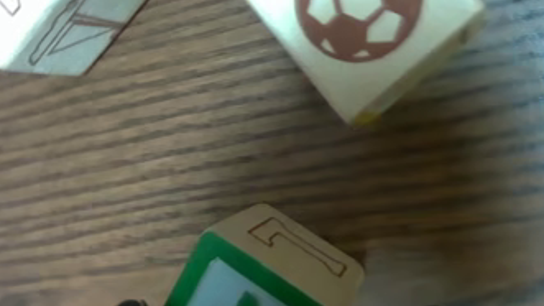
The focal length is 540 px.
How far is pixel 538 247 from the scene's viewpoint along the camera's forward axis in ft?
0.36

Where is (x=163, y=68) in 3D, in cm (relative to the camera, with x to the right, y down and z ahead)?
(-2.7, -2.1, 13.4)

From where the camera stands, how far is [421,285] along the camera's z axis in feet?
0.39

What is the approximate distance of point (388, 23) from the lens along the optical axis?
87 millimetres

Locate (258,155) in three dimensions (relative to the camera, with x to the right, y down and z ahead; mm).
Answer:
(-3, 1, 128)

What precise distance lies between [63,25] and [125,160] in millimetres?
38

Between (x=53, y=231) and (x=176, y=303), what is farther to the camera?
(x=53, y=231)

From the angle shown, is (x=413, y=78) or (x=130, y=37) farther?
(x=130, y=37)

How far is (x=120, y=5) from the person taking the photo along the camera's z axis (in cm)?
12.7

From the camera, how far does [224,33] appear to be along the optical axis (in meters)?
0.13

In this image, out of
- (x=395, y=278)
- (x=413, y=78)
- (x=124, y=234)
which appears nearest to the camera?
(x=413, y=78)

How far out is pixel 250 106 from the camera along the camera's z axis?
12.7cm

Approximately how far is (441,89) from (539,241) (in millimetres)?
38

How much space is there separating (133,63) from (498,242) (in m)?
0.10

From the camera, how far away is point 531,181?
108 millimetres

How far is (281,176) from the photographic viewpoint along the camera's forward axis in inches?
4.97

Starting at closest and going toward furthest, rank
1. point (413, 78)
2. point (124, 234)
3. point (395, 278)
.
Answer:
1. point (413, 78)
2. point (395, 278)
3. point (124, 234)

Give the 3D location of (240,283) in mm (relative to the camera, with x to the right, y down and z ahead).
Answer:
(-5, 24, 98)

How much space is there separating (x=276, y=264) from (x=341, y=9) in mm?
47

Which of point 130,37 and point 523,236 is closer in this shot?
point 523,236

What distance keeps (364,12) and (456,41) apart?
0.066 ft

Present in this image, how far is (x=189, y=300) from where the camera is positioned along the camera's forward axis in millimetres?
101

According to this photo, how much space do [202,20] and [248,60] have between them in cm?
1.6
